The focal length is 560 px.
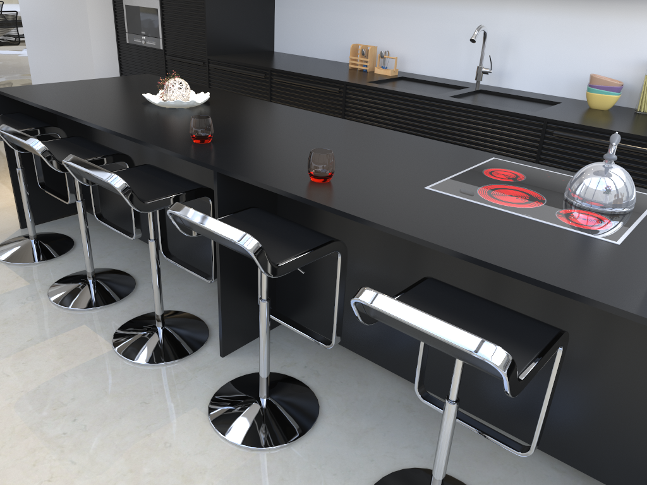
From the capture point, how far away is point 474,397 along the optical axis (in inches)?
79.0

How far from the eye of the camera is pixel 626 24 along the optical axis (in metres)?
3.47

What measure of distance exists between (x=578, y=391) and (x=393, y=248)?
2.48 feet

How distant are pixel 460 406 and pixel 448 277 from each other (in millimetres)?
506

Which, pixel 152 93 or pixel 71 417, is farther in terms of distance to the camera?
pixel 152 93

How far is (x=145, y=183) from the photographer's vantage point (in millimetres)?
2189

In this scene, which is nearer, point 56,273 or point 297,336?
point 297,336

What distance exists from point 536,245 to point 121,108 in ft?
7.12

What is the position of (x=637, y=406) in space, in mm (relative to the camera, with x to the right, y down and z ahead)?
(917, 478, 1635)

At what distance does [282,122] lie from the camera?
2744mm

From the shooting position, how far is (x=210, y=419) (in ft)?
6.75

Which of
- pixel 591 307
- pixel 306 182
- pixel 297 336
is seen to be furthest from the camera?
pixel 297 336

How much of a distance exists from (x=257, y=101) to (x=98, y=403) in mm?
1825

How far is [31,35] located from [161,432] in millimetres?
5810

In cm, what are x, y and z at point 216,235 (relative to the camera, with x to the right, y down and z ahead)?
(-32, -2, 167)

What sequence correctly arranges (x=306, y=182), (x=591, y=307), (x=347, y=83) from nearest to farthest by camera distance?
(x=591, y=307), (x=306, y=182), (x=347, y=83)

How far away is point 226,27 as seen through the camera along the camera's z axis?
489cm

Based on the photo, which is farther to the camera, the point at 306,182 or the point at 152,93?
the point at 152,93

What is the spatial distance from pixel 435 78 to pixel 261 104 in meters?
1.76

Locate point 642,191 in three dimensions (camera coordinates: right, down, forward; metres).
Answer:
(1.16, -0.19, 2.04)

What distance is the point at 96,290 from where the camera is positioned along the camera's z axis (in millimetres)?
2783

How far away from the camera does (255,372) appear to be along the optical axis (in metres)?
2.31

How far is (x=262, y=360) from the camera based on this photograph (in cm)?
202
